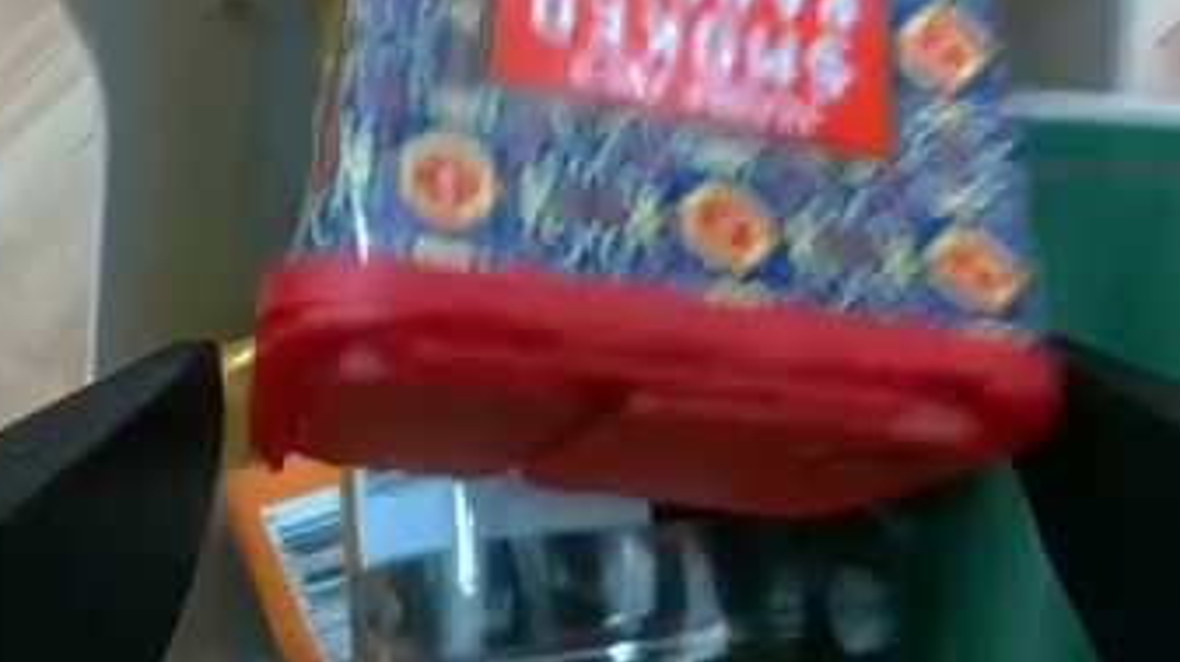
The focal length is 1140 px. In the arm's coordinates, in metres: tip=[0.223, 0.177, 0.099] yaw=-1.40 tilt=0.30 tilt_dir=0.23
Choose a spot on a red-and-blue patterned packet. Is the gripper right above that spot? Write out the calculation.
Red-and-blue patterned packet: pixel (684, 40)
Spot straight below the gripper: (622, 382)
Gap right in the picture ≈ 0.004 m
Gap up in the picture ≈ 0.032 m
Picture right, in the arm's axes = (cos(yaw), sin(yaw)) = (cos(-1.40), sin(-1.40)) = (0.170, -0.985)
Picture up, in the arm's axes = (-sin(yaw), cos(yaw)) = (0.985, 0.170)
Move = gap right × picture right + gap up × picture up = 0.004 × (0.170, -0.985) + 0.032 × (0.985, 0.170) = (0.032, 0.002) m
New position = tip + move = (0.223, 0.177) + (0.032, 0.002) = (0.255, 0.179) m
Distance to move = √(0.032² + 0.002²) = 0.032 m
Lined up (within 0.02 m)? 0.032 ≥ 0.02, so no
